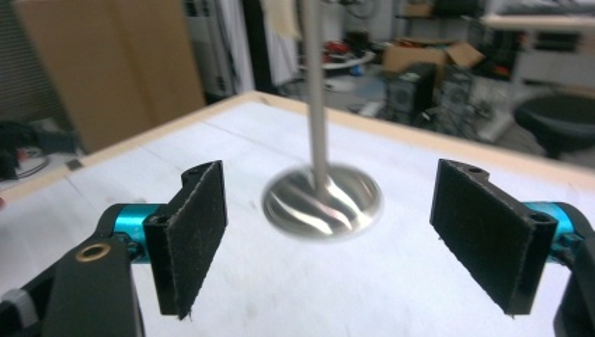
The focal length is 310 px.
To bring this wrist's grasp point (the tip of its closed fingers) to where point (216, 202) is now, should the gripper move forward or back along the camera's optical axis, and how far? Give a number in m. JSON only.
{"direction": "back", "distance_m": 0.019}

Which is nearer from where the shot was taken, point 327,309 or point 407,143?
point 327,309

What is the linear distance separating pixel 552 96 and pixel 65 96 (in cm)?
219.3

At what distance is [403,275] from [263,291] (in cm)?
12.8

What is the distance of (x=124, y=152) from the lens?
0.545 meters

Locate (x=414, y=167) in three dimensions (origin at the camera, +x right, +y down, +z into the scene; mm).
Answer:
(162, 0, 420)

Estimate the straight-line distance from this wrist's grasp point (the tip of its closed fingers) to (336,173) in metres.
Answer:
0.296

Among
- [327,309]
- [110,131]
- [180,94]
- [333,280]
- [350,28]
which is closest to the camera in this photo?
[327,309]

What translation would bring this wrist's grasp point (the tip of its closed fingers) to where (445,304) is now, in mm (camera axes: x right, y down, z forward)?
(114, 106, 138)

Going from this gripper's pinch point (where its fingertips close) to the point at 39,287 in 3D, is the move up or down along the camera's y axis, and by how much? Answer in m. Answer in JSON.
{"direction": "down", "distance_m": 0.017}

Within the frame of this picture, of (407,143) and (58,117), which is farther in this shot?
(58,117)

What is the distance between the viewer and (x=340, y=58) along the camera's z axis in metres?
3.151

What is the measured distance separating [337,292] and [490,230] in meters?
0.215

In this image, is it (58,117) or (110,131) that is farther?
(58,117)

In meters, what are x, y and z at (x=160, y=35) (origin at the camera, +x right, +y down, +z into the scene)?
(-0.825, -0.799, 1.832)

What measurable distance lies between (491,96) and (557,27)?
3.685 ft

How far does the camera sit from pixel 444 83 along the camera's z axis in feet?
5.485

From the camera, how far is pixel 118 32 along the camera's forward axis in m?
1.667

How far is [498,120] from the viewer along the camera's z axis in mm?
1942

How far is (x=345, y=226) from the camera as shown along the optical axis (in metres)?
0.330

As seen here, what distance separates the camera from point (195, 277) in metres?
0.077

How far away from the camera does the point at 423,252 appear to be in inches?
11.67

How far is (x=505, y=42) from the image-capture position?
2.385m

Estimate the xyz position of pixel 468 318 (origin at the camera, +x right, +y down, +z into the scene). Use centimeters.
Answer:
(13.5, 11.8, 23.9)

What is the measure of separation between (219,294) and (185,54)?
2017 mm

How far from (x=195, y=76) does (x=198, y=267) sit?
2.212m

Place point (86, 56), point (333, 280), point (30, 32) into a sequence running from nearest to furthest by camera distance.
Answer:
point (333, 280) < point (30, 32) < point (86, 56)
